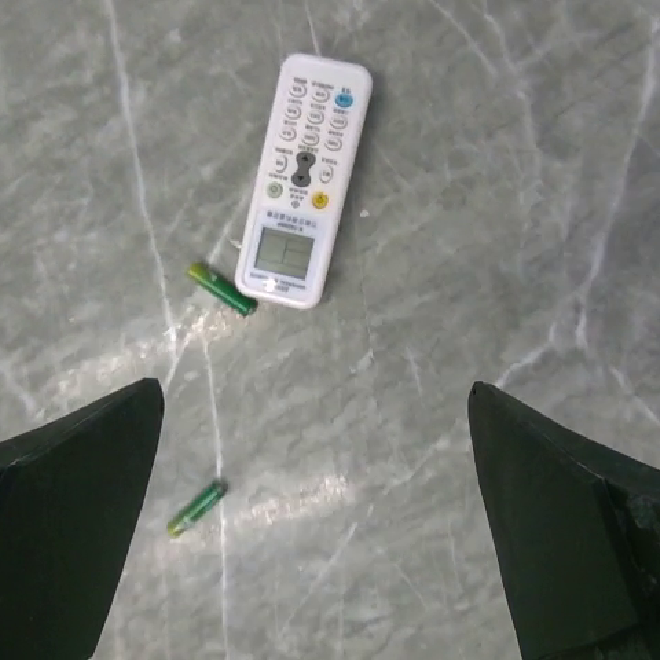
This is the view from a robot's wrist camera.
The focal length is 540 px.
Question: If you crop this photo a little at a time from the top edge, which of the green battery near [206, 278] or the white remote control near [323, 95] gets cut off first?
Answer: the white remote control

Question: Fill the blank with right or left so the sentence is incorrect for the camera view: 'The gripper is not to the ___ of the green battery near [206, 278].'
Answer: right

Question: From the camera's view, is it untrue that the green battery near [206, 278] is not to the left of the white remote control near [323, 95]?
Answer: yes

